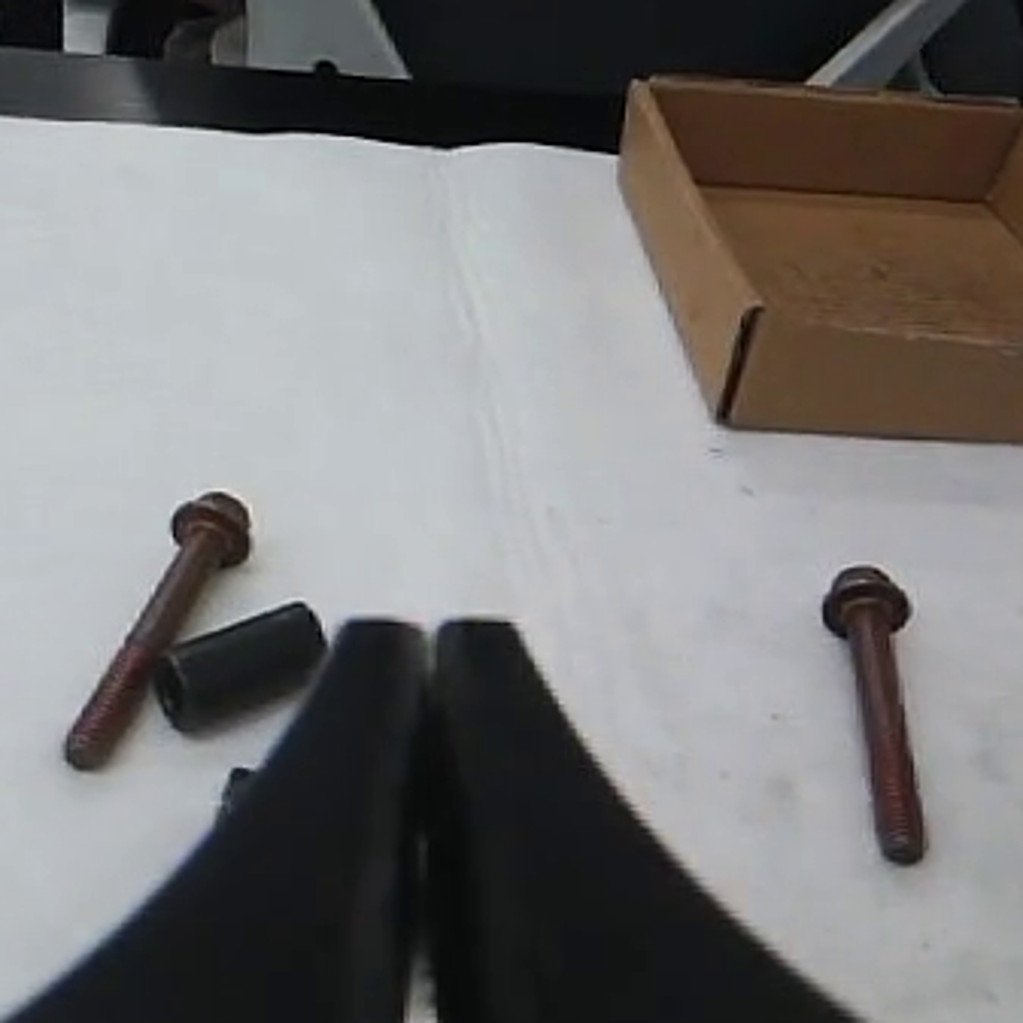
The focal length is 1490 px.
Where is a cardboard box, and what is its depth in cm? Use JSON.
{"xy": [957, 384], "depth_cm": 42.2}
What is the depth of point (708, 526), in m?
0.39
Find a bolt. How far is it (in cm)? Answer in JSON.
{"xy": [147, 632], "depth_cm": 32.3}
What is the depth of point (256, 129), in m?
0.57
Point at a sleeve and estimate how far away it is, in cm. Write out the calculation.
Position in the image: (244, 666)
Opposite edges: (227, 627), (256, 707)
Apparent size = √((256 − 227)² + (707 − 627)²) = 85 px
Physical size ≈ 1.8 cm
Distance from the camera = focal length × physical size / apparent size = 1490 × 1.8 / 85 = 31.6 cm
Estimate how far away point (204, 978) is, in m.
0.07
